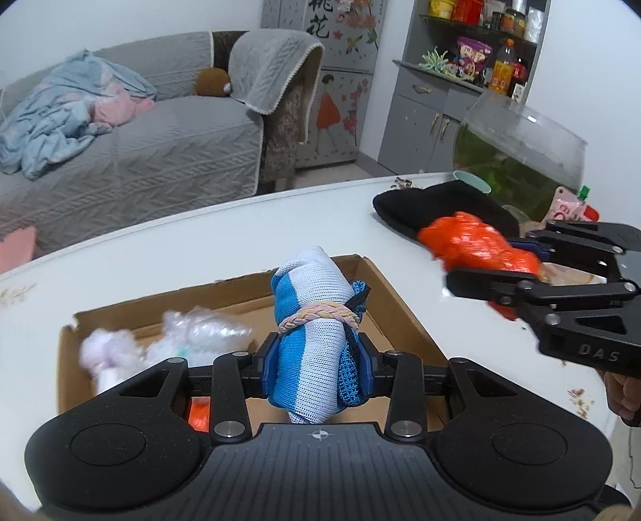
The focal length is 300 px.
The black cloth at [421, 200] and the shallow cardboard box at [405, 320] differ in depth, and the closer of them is the shallow cardboard box.
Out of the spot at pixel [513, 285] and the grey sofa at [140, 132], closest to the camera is the spot at pixel [513, 285].
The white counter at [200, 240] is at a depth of 15.2 inches.
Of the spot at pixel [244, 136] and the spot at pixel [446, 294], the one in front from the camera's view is the spot at pixel [446, 294].
